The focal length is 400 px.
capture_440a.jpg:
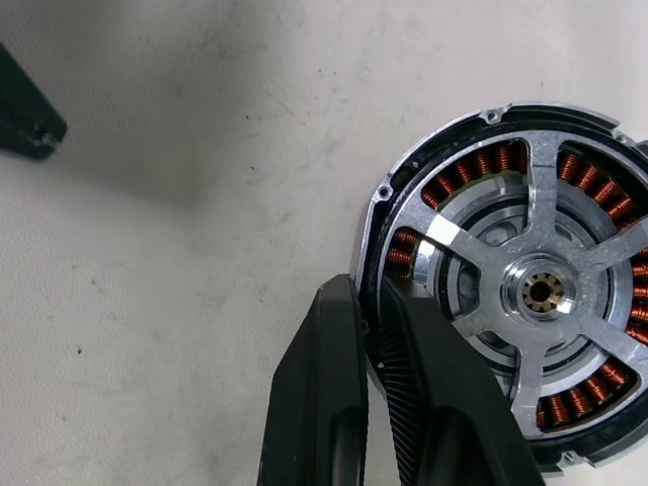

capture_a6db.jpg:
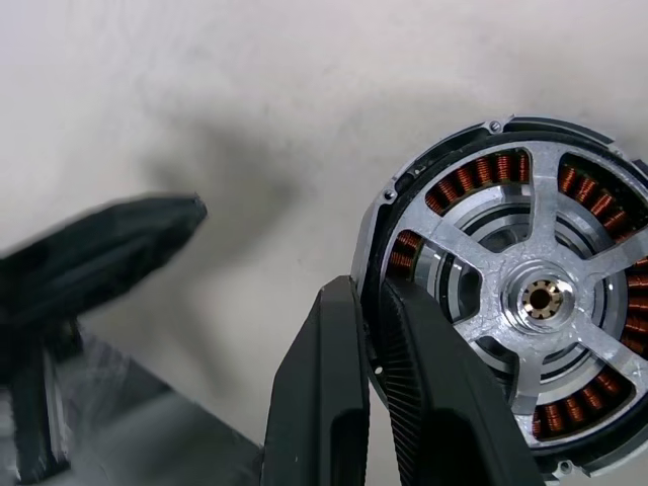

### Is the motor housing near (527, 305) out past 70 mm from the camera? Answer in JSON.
{"result": true}

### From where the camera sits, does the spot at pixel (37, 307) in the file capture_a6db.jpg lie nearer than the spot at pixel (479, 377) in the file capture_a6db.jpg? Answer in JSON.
{"result": false}

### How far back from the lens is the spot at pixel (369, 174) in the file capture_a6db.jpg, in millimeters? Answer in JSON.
{"result_mm": 178}

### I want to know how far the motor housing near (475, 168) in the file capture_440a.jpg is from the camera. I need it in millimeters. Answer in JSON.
{"result_mm": 100}

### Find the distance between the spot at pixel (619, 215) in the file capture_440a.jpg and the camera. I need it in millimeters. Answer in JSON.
{"result_mm": 98}

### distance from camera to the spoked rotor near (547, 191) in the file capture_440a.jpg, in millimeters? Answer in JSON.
{"result_mm": 94}

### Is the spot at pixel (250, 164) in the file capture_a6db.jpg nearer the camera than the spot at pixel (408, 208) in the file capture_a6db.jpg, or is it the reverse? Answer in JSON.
{"result": "spot at pixel (408, 208) in the file capture_a6db.jpg"}

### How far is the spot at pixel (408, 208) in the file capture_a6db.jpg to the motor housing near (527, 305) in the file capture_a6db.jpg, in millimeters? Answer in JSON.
{"result_mm": 35}

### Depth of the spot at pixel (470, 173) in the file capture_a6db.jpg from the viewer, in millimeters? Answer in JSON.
{"result_mm": 99}

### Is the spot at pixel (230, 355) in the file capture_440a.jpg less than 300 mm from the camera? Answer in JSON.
{"result": true}

